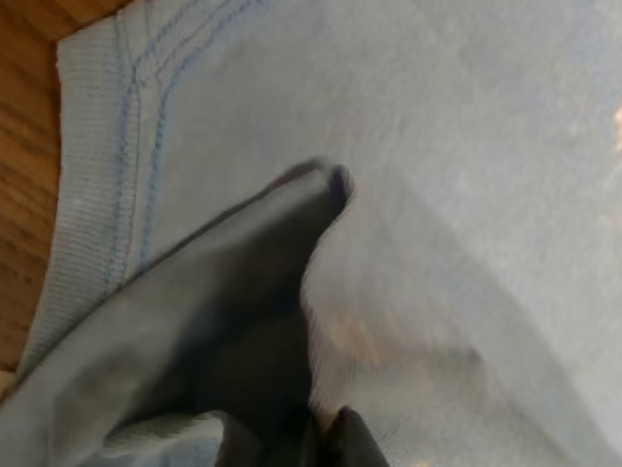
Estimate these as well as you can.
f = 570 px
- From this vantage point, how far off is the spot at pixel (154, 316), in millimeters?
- 139mm
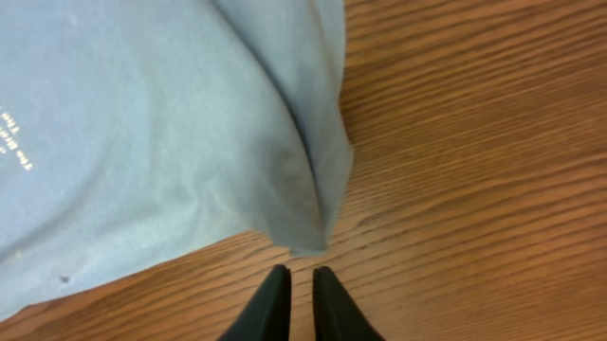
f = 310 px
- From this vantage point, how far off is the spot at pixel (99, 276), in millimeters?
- 214mm
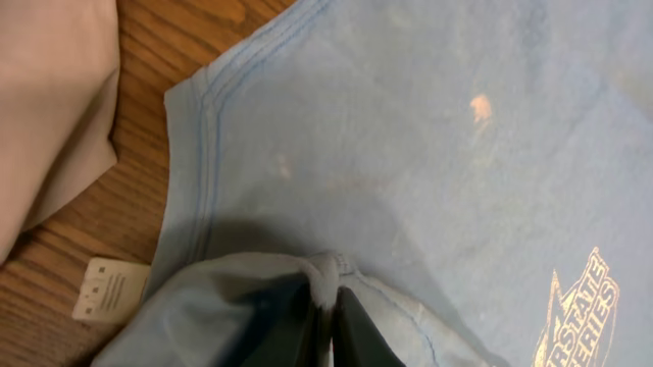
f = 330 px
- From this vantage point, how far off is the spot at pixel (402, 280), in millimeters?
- 175mm
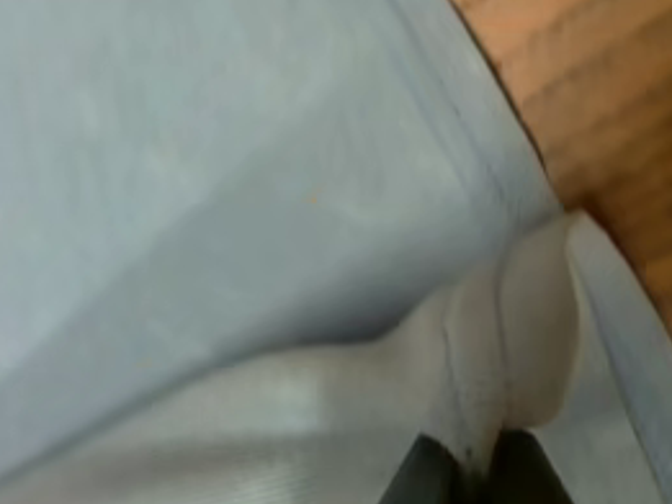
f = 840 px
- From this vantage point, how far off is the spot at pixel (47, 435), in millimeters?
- 199mm
